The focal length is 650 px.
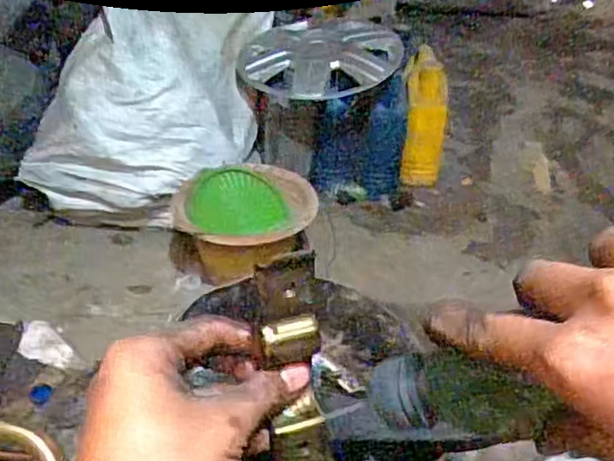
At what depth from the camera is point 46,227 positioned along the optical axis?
1323 mm

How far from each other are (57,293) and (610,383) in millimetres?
1131

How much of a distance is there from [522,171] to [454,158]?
0.173 metres

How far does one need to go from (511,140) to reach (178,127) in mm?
908

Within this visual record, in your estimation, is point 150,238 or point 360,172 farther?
point 360,172

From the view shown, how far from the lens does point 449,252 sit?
1.303 metres

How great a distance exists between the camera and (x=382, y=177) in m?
1.462

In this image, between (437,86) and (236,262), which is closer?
(236,262)

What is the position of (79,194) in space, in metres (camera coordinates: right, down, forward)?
(-0.443, -0.069, 1.265)

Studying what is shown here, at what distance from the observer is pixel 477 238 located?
4.330 ft

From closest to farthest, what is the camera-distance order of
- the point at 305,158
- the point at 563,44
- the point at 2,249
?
the point at 2,249 < the point at 305,158 < the point at 563,44

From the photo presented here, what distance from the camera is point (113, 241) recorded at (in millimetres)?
1294

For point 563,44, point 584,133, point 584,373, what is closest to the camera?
point 584,373

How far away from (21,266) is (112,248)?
0.548 feet

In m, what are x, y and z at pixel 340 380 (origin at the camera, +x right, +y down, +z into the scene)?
(0.026, 0.117, 0.509)

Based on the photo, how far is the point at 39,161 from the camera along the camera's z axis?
4.220 ft

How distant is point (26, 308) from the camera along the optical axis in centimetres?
114.9

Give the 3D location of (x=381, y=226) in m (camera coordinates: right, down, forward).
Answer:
(0.157, -0.008, 1.374)

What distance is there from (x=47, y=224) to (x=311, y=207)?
0.558 meters

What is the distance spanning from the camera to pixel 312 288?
500 mm

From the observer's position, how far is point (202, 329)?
312 millimetres

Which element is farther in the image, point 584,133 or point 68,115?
point 584,133

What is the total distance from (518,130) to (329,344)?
1.366 metres
